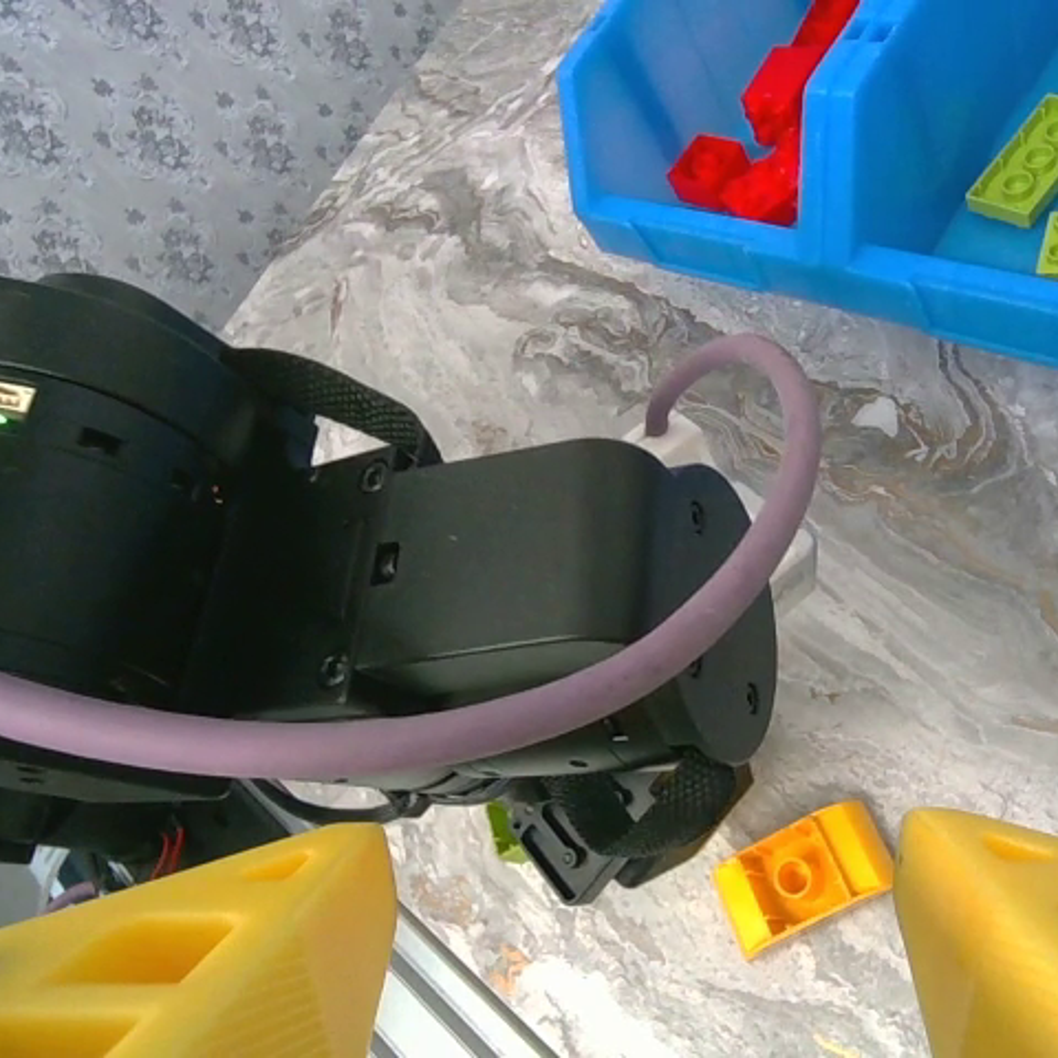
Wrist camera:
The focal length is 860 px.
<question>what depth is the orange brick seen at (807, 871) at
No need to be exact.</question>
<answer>293mm</answer>
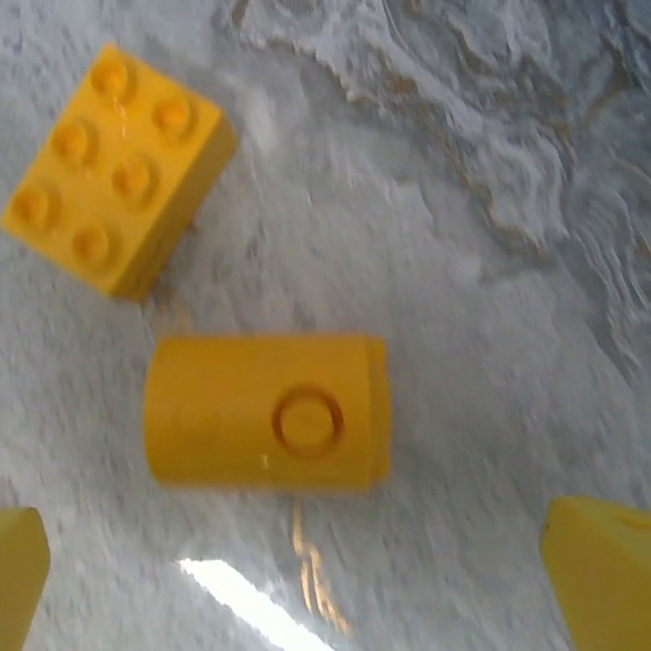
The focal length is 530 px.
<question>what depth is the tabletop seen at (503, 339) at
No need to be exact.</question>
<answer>124mm</answer>
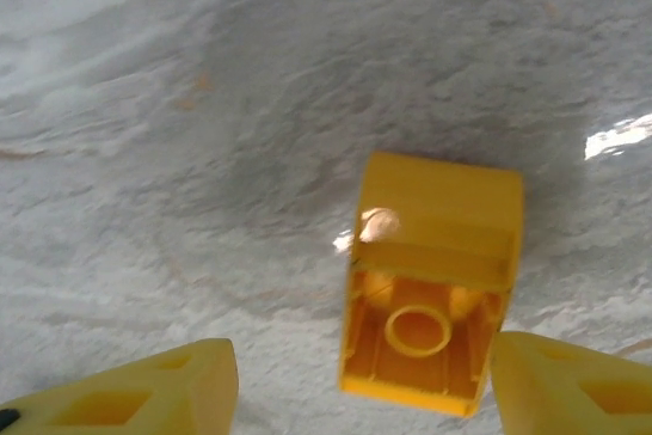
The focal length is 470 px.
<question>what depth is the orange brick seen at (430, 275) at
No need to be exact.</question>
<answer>89mm</answer>
